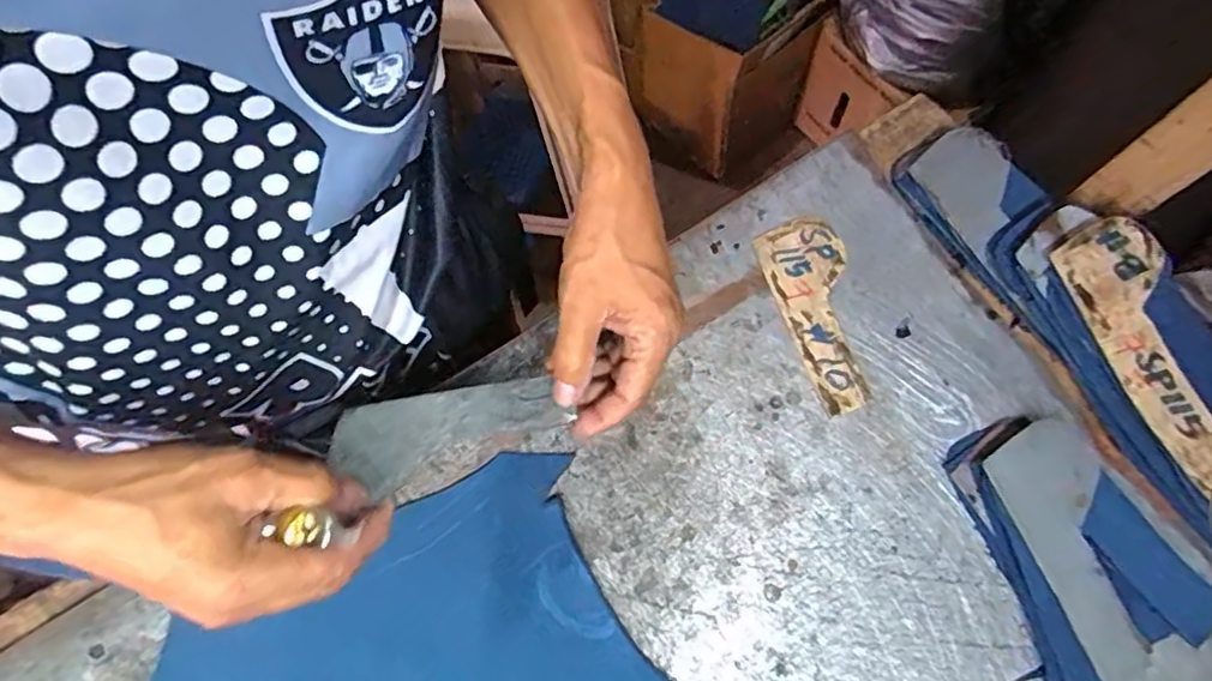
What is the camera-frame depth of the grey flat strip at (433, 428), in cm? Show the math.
Edges: (332, 471), (550, 378)
True size across the view ≈ 12.7 cm
Apparent size = √((550 − 332)² + (471 − 378)²) = 237 px
Focal length ≈ 670 px
Distance = focal length × true size / apparent size = 670 × 12.7 / 237 = 35.9 cm
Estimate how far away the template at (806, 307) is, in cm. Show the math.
Edges: (787, 221), (867, 401)
True size across the view ≈ 12.8 cm
Apparent size = √((867 − 787)² + (401 − 221)²) = 197 px
Distance = focal length × true size / apparent size = 670 × 12.8 / 197 = 43.5 cm
